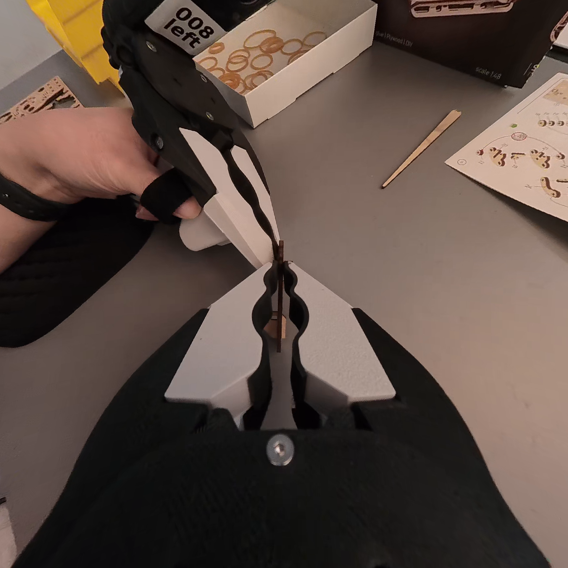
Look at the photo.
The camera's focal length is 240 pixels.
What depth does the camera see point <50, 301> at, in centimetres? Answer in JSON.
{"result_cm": 20.5}
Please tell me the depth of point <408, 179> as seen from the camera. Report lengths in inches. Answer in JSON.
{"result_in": 8.0}
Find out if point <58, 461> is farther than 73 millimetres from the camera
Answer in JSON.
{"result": true}
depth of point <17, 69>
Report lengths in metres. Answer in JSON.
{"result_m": 1.645}
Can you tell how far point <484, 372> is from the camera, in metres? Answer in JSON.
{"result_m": 0.149}
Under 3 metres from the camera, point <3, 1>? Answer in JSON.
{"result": true}
